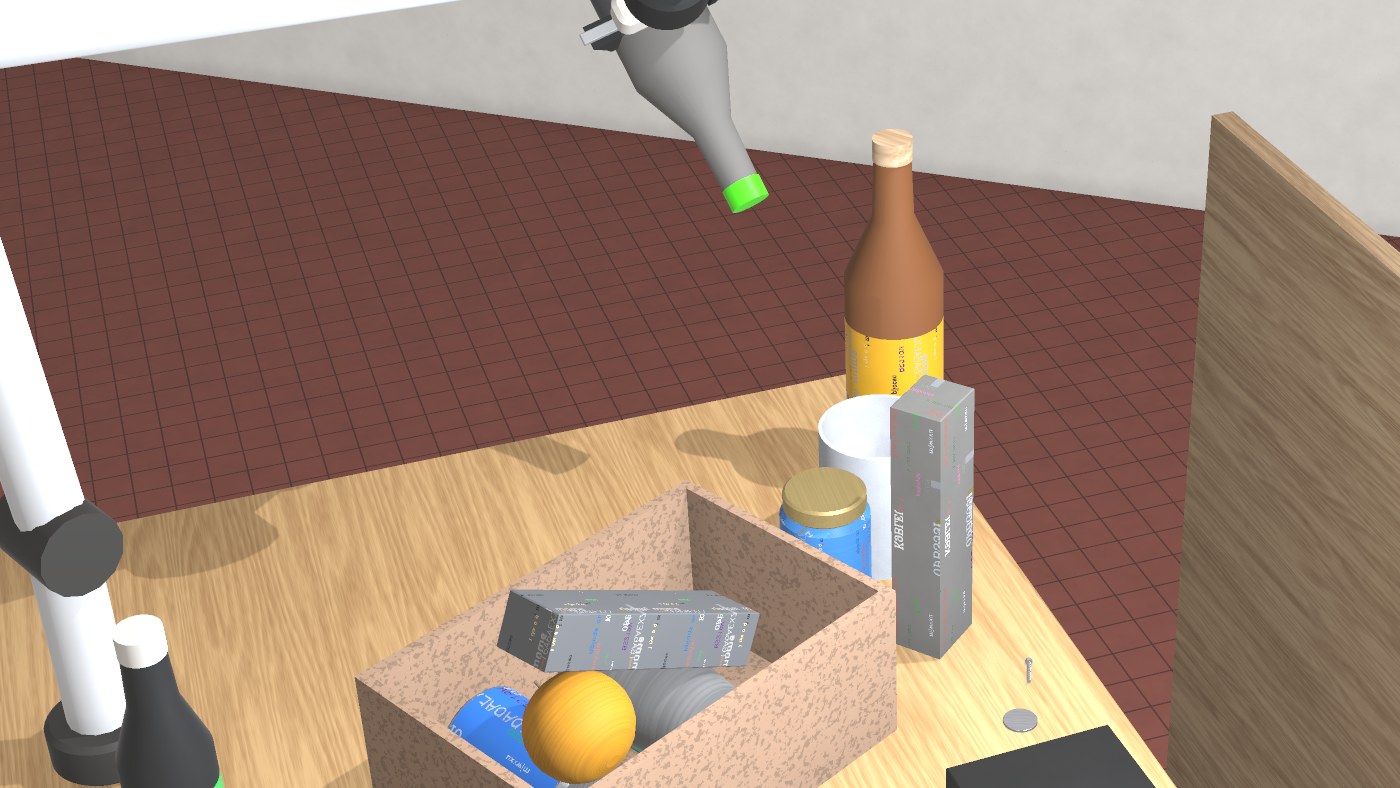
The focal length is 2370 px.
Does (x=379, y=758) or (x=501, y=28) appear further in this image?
(x=501, y=28)

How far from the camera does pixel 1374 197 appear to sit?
3747 mm

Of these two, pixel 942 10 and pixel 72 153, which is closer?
pixel 942 10

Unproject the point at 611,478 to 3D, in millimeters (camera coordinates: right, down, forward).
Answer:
(-72, 69, 1921)

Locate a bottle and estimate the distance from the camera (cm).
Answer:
(892, 284), 177.1 cm

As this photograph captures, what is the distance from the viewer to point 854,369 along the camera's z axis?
182.6 centimetres

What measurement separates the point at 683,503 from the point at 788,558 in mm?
100

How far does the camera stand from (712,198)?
400.1 centimetres

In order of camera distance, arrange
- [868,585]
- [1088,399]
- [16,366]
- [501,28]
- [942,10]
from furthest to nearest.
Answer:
[501,28]
[942,10]
[1088,399]
[868,585]
[16,366]

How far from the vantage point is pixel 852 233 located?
387.0 cm

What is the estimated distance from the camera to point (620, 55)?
5.788 ft

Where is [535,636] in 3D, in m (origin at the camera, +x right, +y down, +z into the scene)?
(-0.101, 0.149, 1.457)

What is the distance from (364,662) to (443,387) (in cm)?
181.1

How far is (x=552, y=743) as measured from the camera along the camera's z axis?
1.452m

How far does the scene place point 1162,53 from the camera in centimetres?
376.0

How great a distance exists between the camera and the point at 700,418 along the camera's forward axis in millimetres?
1991

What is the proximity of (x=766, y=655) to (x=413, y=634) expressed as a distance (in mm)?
267

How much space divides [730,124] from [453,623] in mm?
440
